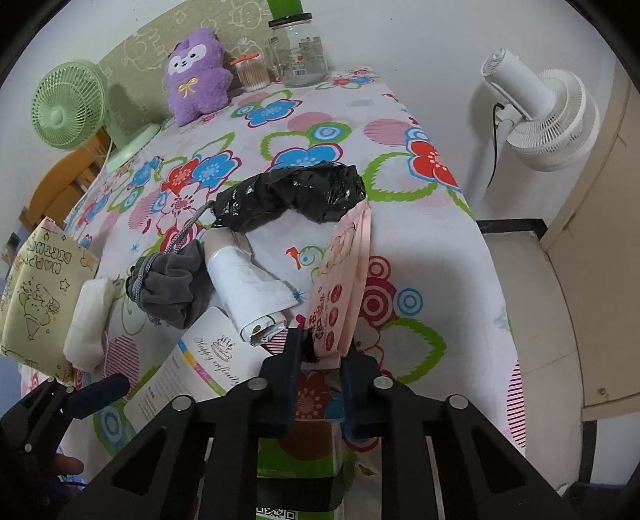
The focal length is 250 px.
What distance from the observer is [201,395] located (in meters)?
0.114

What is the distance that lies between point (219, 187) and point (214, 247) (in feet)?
0.321

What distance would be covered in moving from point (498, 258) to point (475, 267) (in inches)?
39.66

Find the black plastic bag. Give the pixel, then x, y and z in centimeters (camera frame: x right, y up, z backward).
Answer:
[296,196], at (-1.4, 5.0, -15.5)

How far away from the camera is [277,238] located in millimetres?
169

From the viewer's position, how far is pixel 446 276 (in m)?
0.133

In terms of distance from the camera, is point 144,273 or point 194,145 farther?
point 194,145

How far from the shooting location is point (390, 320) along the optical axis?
0.127 meters

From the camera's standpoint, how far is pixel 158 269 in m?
0.135

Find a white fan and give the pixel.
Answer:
(548, 116)

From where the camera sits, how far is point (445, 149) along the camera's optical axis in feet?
1.889

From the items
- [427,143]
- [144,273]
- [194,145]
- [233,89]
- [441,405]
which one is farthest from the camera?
[233,89]

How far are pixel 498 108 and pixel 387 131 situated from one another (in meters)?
0.375

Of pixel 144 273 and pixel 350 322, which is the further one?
pixel 144 273

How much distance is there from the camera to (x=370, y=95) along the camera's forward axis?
0.273 metres

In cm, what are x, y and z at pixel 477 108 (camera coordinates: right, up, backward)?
(42.4, 44.0, -44.0)

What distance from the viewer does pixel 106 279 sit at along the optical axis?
16.3cm

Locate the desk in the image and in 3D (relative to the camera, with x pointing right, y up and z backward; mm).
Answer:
(400,120), at (93, 173, -227)

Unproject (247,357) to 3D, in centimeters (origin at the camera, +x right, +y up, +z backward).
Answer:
(-3.9, -4.5, -12.6)

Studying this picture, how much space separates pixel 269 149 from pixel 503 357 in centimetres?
27.0
